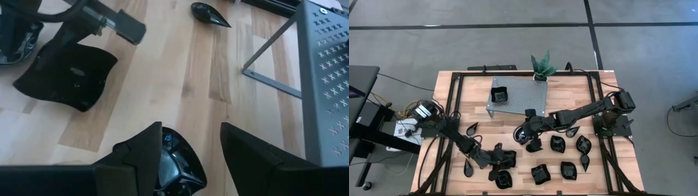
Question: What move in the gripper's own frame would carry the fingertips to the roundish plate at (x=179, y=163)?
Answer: Left: 0.2 inches, down: 3.3 inches, forward: 2.7 inches.

